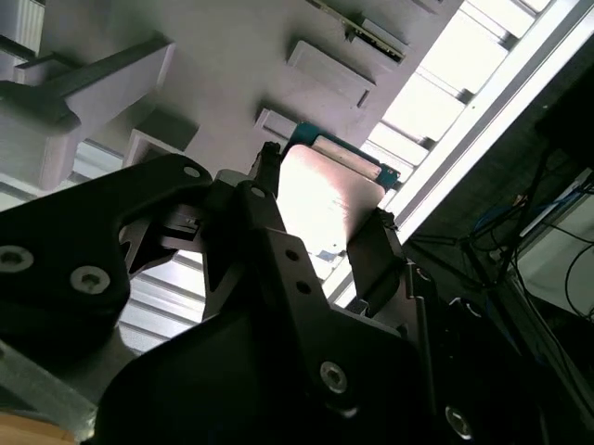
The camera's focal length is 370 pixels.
Estimate the real-world distance between the surface at [561, 283] and the surface at [471, 195]. Give it in mm. Roughly is fine.
Roughly 456 mm in a straight line.
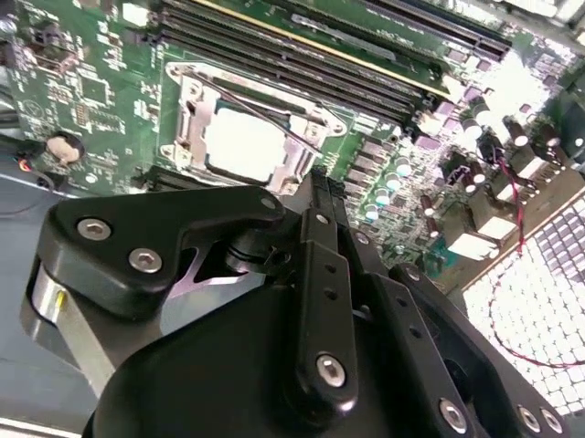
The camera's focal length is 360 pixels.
Estimate the real-world distance between the surface at [403, 98] and the surface at [350, 84]. Give it in mm. Roughly is fine.
Roughly 28 mm in a straight line.
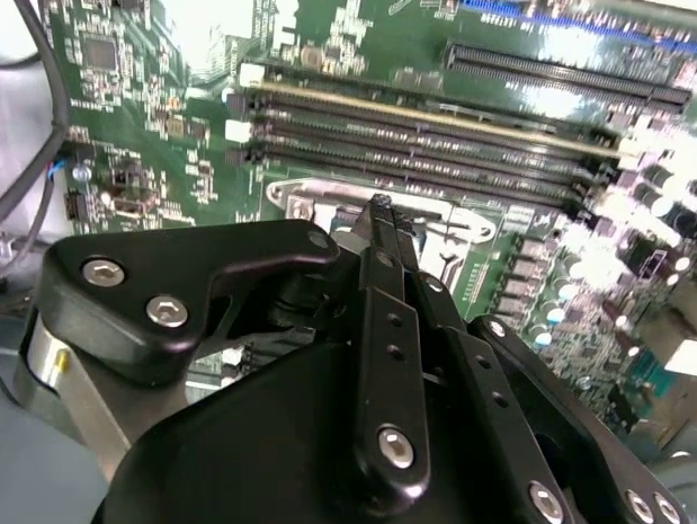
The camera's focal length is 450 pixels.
Estimate the real-world distance between the surface at [189, 422] and the surface at [235, 126]. Give it in mm. Roughly is fine.
Roughly 130 mm in a straight line.
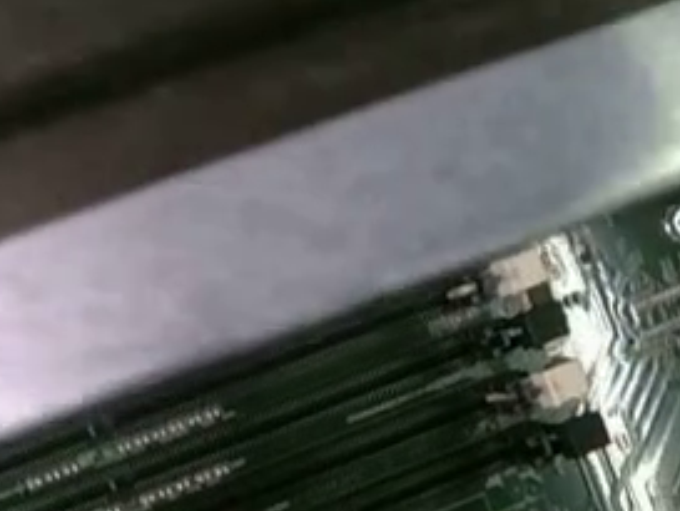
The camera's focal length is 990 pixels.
Estimate the real-world distance between the surface at [105, 297] and the surface at [113, 417]. Give it in mm. Roughly is fine.
Roughly 148 mm in a straight line.
